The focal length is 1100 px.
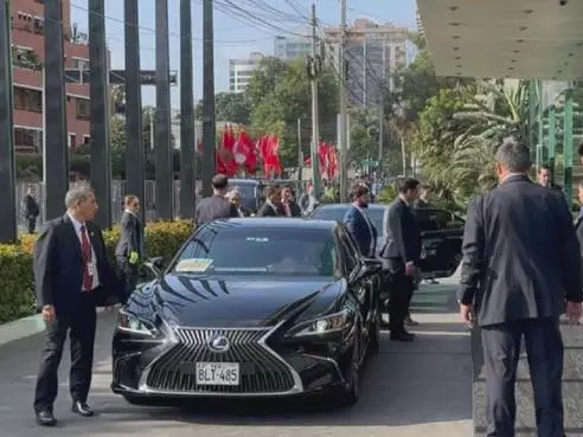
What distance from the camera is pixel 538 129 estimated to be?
123 ft

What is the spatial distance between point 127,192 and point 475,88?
33.6 metres

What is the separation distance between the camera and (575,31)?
20.2 meters

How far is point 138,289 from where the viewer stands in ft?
29.6

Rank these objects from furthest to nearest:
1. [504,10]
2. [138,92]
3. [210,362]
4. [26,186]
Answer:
[26,186], [138,92], [504,10], [210,362]

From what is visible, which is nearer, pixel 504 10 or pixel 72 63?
pixel 504 10

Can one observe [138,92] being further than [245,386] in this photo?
Yes

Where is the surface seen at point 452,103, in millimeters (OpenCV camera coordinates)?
(7177, -5140, 49309)

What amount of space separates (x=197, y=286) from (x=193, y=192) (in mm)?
18188

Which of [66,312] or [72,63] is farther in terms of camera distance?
[72,63]

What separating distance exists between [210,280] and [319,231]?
139 centimetres

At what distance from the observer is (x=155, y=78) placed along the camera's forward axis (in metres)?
24.0

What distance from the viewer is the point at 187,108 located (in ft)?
86.1

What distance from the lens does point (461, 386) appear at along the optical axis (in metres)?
9.57

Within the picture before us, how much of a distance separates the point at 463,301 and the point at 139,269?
7.53 metres

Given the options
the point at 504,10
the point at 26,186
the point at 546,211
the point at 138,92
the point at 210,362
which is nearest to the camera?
the point at 546,211

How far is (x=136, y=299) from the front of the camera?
859 cm

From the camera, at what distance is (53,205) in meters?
16.5

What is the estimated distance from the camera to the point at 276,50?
246 feet

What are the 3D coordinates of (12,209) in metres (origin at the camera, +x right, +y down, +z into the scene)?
(-3.52, -0.12, 13.78)

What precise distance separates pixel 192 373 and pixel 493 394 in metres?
2.40

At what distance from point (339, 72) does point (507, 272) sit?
135 ft

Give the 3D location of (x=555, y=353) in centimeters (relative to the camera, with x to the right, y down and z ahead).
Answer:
(150, 77, 629)
